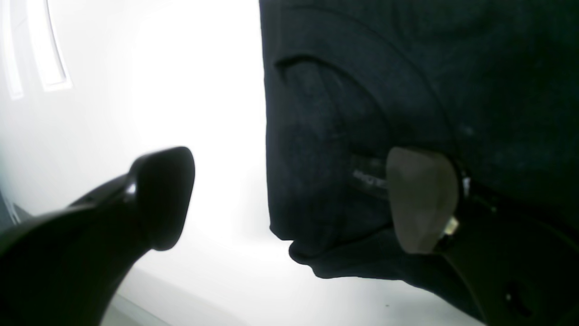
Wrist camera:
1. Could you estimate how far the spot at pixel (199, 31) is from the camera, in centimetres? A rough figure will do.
It's about 18 cm away.
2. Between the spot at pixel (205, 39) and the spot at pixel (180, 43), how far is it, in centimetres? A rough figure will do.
That's roughly 3 cm.
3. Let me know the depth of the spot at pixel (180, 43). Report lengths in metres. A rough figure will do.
About 0.19 m from the camera.
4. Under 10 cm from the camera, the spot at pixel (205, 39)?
no
